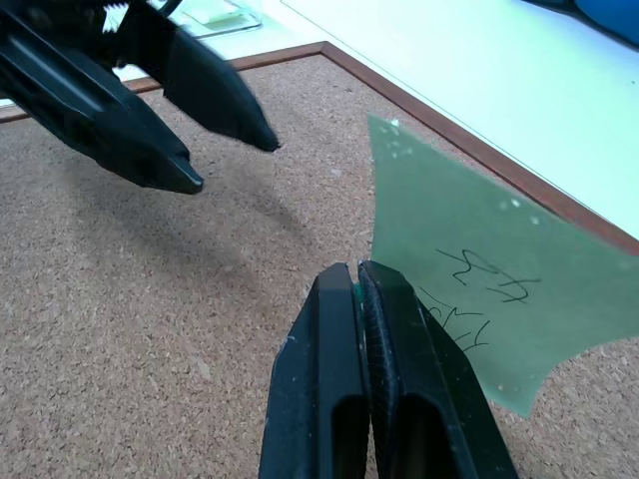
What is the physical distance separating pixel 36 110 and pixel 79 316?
77 mm

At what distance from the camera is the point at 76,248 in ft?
0.57

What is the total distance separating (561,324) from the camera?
3.14 inches

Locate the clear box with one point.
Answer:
(215,13)

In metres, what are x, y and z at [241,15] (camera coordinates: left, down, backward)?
(0.076, -0.238, -0.414)

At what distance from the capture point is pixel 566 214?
0.663 feet

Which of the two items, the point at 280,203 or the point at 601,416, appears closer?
the point at 601,416

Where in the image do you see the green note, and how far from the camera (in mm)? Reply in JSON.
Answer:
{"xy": [470, 269], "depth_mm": 84}

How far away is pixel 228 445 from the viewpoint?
0.12 m

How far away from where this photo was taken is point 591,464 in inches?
4.87

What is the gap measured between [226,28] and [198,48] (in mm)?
282

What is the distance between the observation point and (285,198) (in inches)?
8.07

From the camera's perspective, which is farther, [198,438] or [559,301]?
[198,438]

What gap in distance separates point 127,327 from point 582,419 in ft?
0.55

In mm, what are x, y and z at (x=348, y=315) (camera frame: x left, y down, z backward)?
(-7, 14, -74)

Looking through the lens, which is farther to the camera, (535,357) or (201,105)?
(201,105)

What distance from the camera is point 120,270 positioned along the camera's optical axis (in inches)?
6.61

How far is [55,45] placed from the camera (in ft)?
0.38

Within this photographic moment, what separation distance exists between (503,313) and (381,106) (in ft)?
0.72
